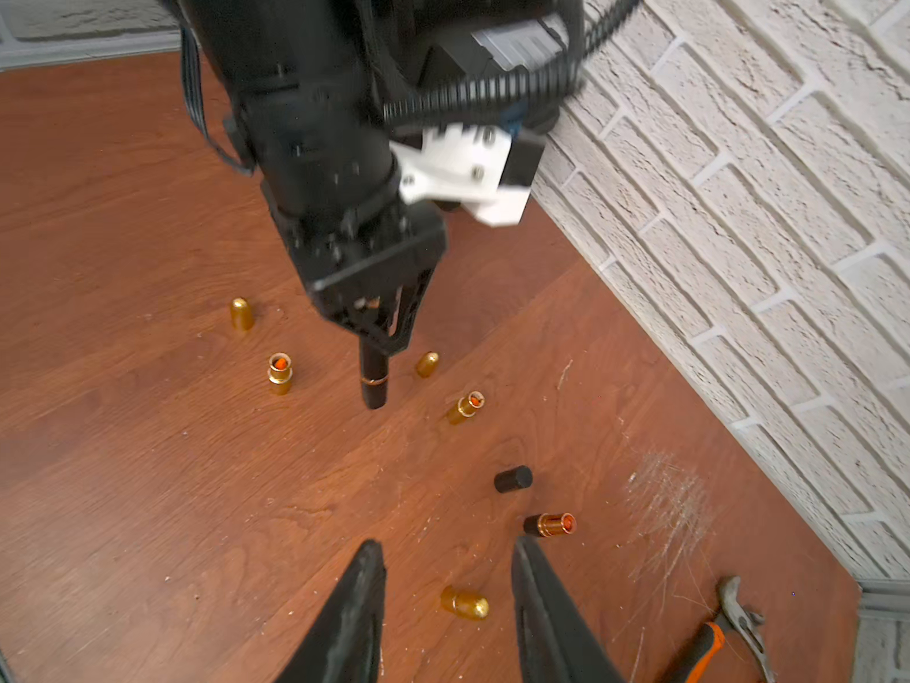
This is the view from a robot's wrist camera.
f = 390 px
From the hand's current position, the black cap located at x=513, y=480 is to the right.
The hand-frame displacement from the fingertips to the loose gold cap located at x=465, y=602 is one centimetre to the right, twenty-three centimetres down and thirteen centimetres forward.
Distance from the claw tips to the gold tube located at x=279, y=371 is estimated at twenty-nine centimetres.
In this image, the depth of the black cap located at x=513, y=480 is roughly thirty-nine centimetres.
